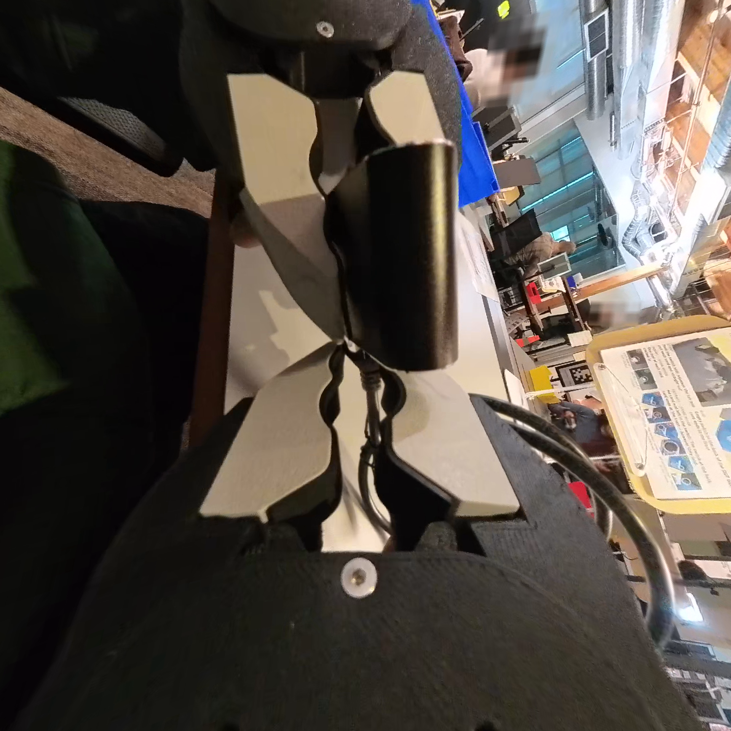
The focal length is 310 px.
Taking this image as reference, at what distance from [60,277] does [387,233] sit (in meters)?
0.223

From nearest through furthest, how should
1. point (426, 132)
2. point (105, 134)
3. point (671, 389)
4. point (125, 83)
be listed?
point (426, 132)
point (125, 83)
point (105, 134)
point (671, 389)

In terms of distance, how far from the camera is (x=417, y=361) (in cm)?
7.3

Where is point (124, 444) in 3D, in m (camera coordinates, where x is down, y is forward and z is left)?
(0.049, 0.190, 0.150)

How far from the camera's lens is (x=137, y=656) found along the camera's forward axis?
0.137 ft

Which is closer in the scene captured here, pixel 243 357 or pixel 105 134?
pixel 243 357

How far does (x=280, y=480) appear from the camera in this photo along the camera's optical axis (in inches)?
2.75

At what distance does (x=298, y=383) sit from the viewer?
0.331ft

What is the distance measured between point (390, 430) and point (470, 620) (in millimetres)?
43

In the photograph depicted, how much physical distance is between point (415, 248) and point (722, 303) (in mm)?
7444

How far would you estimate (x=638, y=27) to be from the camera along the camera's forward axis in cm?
420.2

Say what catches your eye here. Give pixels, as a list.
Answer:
- thin black ethernet cord [369, 399]

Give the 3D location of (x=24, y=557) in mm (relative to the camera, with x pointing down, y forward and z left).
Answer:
(91, 145, 161)

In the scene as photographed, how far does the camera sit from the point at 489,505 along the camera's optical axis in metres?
0.065

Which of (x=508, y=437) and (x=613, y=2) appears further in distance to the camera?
(x=613, y=2)

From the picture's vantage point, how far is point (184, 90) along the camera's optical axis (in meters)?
0.096

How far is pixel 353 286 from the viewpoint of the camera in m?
0.089

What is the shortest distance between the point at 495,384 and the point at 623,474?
8.563ft
